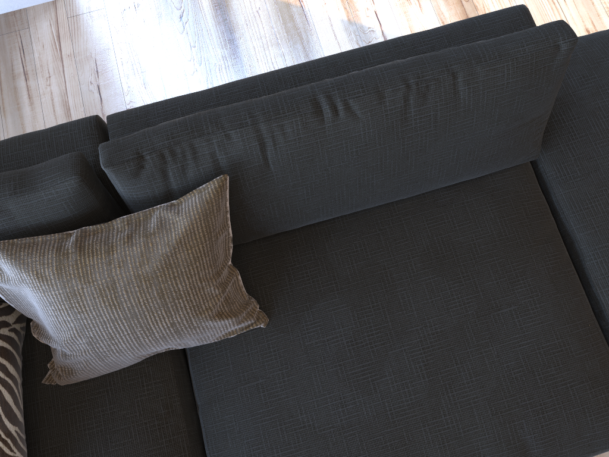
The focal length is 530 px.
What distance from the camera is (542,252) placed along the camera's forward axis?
1239mm

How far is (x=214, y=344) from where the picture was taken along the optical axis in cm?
121

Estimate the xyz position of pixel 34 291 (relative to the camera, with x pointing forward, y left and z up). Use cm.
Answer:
(100, 51, -10)

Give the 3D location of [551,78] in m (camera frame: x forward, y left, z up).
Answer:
(1.06, -0.50, 0.32)

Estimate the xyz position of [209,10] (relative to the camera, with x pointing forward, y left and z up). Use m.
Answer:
(1.89, 0.34, 0.81)

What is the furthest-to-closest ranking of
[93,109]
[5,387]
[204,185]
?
[93,109] > [5,387] > [204,185]

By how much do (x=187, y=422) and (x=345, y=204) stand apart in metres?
0.61

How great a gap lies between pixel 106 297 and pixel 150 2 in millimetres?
1333

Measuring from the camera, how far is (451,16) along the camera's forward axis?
1843 millimetres

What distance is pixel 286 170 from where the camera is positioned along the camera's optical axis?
3.49 ft

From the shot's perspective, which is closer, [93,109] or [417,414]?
[417,414]

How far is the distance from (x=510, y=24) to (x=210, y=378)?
1028 mm

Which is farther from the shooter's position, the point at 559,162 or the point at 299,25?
the point at 299,25

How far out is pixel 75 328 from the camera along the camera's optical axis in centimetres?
103

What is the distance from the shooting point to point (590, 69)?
1359 mm

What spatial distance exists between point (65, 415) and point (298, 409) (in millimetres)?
513

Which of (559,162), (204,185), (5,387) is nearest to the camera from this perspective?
(204,185)

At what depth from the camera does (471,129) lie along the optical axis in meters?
1.10

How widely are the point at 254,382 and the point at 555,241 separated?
0.78 metres

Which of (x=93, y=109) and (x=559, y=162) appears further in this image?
(x=93, y=109)

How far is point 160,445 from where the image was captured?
1151mm

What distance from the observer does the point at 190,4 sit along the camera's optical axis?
74.6 inches

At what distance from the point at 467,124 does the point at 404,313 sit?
0.43 m
